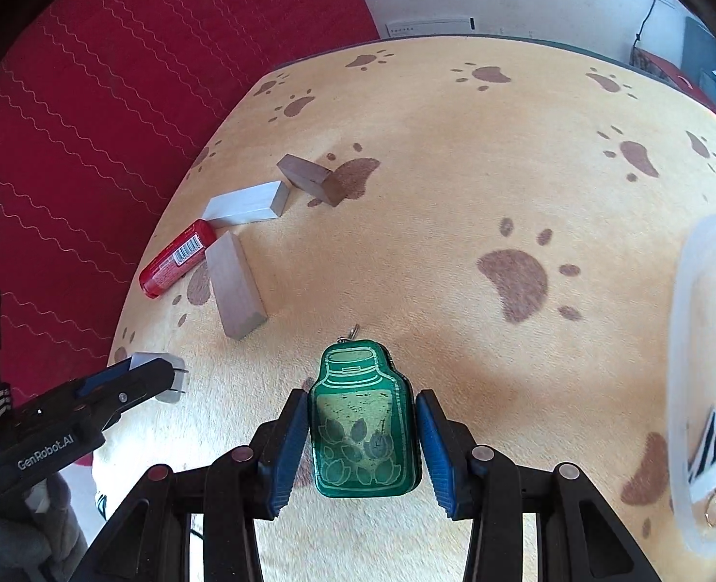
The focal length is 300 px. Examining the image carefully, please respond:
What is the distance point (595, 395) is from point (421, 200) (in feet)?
0.524

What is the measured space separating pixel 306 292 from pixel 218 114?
1.336 feet

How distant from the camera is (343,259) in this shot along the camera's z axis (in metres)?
0.194

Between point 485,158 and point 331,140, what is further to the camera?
point 331,140

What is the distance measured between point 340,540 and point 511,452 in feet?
0.352

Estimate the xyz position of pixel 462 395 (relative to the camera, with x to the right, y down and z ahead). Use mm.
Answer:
(53, 52, 139)

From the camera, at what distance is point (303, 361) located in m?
0.176

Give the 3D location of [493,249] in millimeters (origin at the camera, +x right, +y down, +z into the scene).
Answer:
(79, -26, 162)

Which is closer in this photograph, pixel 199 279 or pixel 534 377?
pixel 534 377

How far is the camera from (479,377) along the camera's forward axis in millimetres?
139

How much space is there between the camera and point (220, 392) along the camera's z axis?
18.9cm

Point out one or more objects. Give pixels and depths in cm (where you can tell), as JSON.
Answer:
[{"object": "green jar-shaped keychain", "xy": [363, 424], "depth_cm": 10.7}, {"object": "clear plastic container", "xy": [703, 390]}]

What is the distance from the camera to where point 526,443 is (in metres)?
0.117

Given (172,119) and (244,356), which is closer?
(244,356)

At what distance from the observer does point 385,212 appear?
0.197 metres

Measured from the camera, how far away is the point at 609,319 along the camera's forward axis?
122mm

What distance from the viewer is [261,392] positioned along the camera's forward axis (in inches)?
6.99
